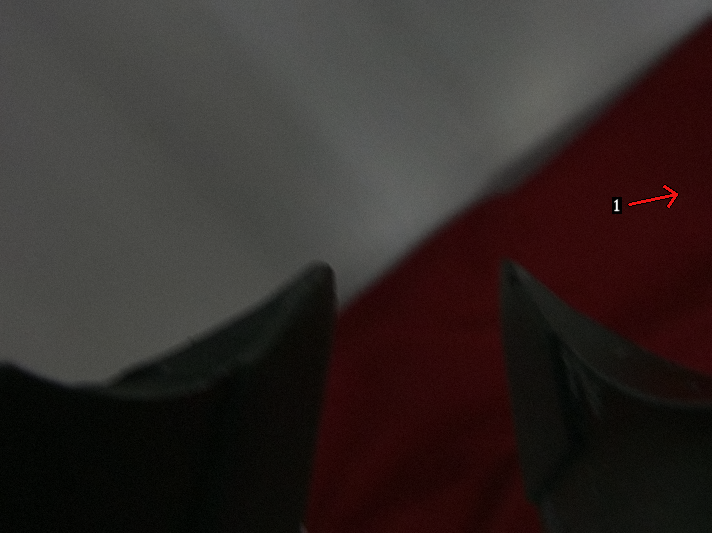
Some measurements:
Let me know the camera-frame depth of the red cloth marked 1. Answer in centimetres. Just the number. 24.4
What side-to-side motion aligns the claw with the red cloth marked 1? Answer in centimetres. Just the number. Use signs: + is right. 12.1
